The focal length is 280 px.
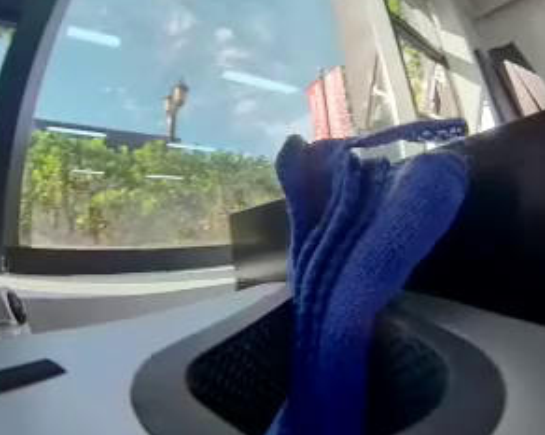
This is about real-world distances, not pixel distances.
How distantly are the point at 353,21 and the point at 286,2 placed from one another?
58.1 cm

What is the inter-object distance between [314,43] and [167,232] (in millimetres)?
1170

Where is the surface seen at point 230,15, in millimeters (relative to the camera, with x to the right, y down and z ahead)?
(-213, -846, 1020)

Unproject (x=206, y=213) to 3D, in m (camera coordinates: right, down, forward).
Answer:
(-0.215, -0.009, 0.936)

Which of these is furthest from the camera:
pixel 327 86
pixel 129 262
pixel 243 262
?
pixel 327 86

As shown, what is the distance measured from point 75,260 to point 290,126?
0.910 metres

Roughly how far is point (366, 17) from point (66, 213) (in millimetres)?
2057

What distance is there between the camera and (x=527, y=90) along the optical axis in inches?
60.84

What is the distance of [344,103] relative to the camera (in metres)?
1.366

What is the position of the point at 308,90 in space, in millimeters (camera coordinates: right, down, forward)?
(164, -600, 1243)

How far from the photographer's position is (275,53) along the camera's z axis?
3.783 feet

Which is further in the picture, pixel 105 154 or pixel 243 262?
pixel 105 154

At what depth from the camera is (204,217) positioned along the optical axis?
93.3 cm

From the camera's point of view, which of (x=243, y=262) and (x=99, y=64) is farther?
(x=99, y=64)

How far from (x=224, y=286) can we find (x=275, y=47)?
1129 millimetres

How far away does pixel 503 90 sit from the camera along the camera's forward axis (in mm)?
1701

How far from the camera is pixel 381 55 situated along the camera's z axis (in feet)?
4.944

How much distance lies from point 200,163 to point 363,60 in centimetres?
126.1

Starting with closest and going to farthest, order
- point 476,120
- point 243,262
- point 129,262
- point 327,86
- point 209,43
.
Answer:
point 243,262, point 129,262, point 209,43, point 327,86, point 476,120

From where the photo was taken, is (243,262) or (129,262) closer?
(243,262)

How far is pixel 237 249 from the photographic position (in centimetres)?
31.8

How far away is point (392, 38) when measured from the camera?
1.431 meters

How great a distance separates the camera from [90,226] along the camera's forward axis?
73.4 cm
